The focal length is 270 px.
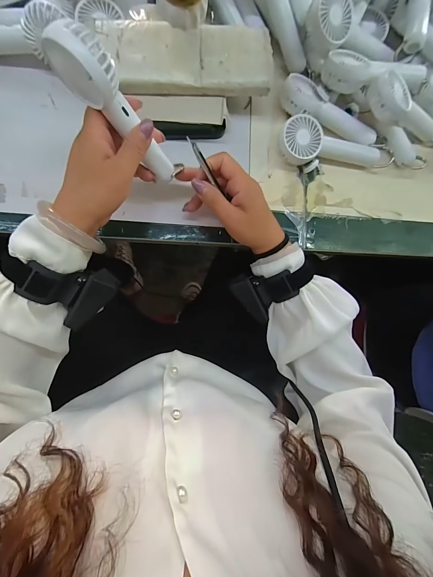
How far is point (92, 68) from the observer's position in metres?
0.21

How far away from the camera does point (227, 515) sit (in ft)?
0.63

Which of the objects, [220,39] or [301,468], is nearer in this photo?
[301,468]

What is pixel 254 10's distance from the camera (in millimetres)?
364

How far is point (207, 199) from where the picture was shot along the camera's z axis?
0.30 metres

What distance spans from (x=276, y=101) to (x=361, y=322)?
1.688 ft

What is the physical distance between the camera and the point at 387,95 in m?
0.33

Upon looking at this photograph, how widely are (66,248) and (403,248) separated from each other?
0.44 meters

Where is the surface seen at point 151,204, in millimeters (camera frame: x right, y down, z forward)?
(-85, -111, 356)

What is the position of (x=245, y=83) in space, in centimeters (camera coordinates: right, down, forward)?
(3.6, -25.0, 33.2)

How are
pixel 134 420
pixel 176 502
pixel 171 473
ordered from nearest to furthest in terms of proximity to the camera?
pixel 176 502
pixel 171 473
pixel 134 420

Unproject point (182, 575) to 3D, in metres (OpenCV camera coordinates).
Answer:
(-0.019, 0.160, 0.151)

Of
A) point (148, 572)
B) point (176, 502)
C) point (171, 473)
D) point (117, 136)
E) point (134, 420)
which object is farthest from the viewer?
point (117, 136)

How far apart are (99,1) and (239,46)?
179 mm

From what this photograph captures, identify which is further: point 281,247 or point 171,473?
point 281,247

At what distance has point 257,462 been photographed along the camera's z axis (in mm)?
225

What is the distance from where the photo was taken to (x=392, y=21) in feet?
1.25

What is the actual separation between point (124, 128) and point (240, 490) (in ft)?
1.09

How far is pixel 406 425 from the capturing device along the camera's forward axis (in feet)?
3.80

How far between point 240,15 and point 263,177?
0.696 feet

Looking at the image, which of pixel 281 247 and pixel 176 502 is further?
pixel 281 247

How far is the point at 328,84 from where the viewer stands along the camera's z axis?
1.143 feet

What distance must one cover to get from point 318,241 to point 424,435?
1.28 meters
